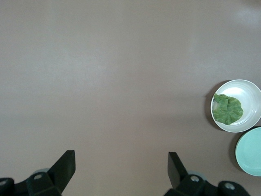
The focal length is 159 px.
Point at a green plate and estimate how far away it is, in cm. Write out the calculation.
Pixel: (251, 151)
Edge pixels: (247, 131), (247, 173)
Span in the image = 173 − 131 = 42 px
True span ≈ 17.0 cm
Depth = focal length × true span / span in the image = 159 × 17.0 / 42 = 64.4 cm
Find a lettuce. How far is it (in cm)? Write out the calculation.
Pixel: (228, 109)
Edge pixels: (212, 108), (242, 111)
Span in the image = √((242 − 212)² + (111 − 108)²) = 30 px
True span ≈ 10.7 cm
Depth = focal length × true span / span in the image = 159 × 10.7 / 30 = 56.7 cm
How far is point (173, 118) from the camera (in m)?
0.608
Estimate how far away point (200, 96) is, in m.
0.598
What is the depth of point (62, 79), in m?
0.588
